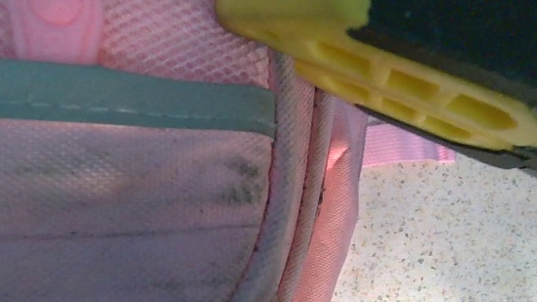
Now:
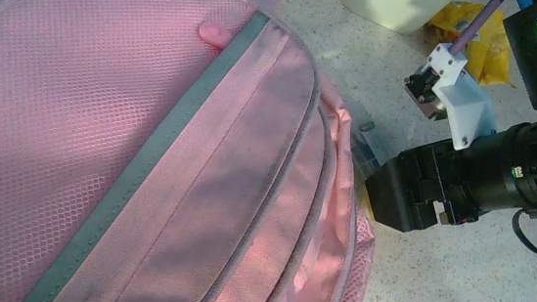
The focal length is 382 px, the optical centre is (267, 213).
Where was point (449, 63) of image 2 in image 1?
moved
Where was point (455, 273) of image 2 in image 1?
out of view
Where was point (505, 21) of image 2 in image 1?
moved
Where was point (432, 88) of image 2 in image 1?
moved
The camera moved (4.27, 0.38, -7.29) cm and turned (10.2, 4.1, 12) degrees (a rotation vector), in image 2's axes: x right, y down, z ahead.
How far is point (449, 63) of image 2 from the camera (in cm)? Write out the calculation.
Match in image 1: it moved, so can't triangulate
Depth by eye ≈ 26.8 cm
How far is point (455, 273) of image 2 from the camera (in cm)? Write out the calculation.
Match in image 1: out of view, so can't triangulate
Depth by eye ≈ 38.9 cm
